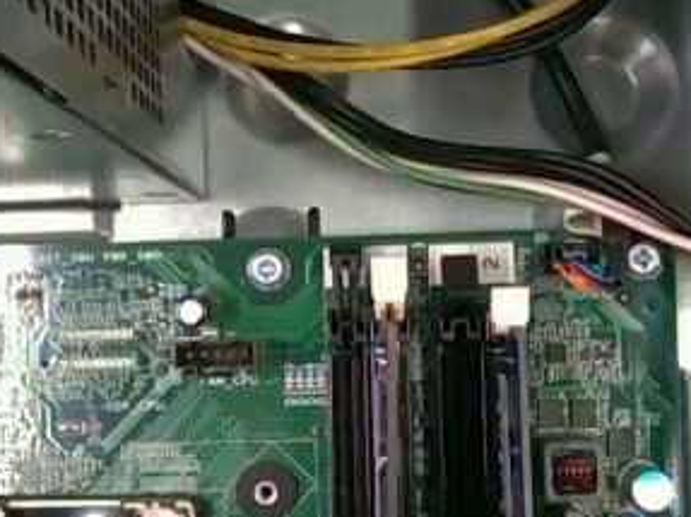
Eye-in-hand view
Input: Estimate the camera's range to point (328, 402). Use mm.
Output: About 181mm.
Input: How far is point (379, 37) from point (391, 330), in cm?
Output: About 6.5cm.
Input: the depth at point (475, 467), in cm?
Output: About 17.3cm.
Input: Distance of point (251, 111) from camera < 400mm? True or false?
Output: True.
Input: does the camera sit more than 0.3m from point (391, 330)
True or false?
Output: False.
